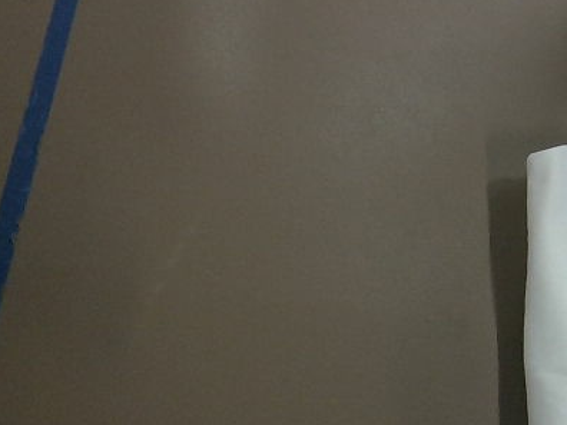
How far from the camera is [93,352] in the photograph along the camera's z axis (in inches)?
11.05

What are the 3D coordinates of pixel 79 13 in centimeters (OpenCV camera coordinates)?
(-9.8, -9.6, 34.0)

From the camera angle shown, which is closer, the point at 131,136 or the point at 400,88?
the point at 131,136

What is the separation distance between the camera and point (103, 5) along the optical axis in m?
0.346

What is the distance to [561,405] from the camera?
0.319 meters

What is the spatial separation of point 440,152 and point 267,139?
102mm

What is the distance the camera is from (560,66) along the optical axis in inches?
17.06

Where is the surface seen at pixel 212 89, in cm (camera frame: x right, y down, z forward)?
(-3.5, -6.2, 34.6)

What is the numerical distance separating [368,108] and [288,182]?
0.231 ft

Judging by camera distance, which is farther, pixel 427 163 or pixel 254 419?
pixel 427 163

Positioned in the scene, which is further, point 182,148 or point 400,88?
point 400,88

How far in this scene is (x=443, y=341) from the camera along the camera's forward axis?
33.0 centimetres

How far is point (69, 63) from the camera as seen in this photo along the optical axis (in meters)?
0.328

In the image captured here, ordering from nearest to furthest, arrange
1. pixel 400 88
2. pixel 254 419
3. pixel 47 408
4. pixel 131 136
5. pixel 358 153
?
pixel 47 408 → pixel 254 419 → pixel 131 136 → pixel 358 153 → pixel 400 88

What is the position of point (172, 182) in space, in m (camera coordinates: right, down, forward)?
(-0.052, -0.014, 0.320)

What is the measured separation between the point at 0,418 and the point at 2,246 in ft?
0.230

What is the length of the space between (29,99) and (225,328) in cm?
13.6

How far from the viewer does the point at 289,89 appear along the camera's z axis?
14.19 inches

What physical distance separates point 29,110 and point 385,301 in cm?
18.8

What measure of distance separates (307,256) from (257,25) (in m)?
0.133

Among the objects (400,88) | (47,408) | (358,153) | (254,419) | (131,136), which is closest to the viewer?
(47,408)

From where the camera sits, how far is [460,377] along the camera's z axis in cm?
32.6

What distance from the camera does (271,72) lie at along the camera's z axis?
0.361m
